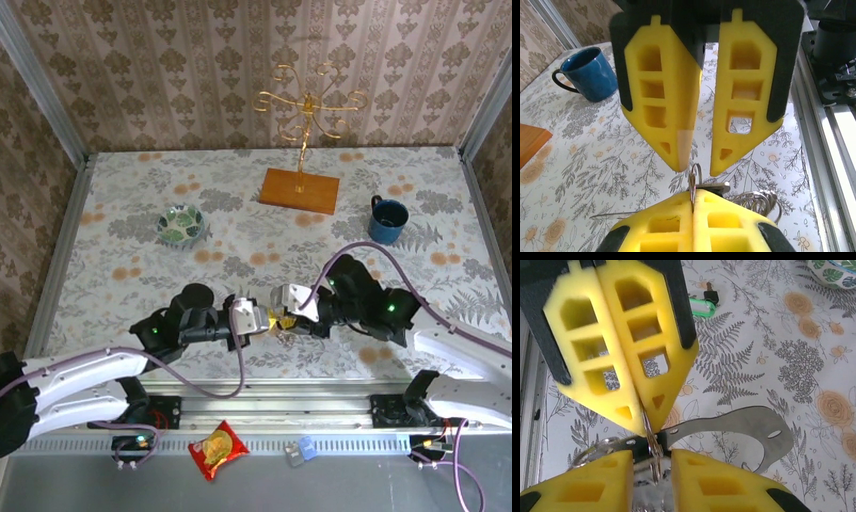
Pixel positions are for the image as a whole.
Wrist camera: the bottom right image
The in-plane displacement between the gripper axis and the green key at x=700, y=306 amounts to 6.4 cm to the right and 0.2 cm up.
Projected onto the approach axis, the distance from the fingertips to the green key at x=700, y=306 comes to 24.8 cm.
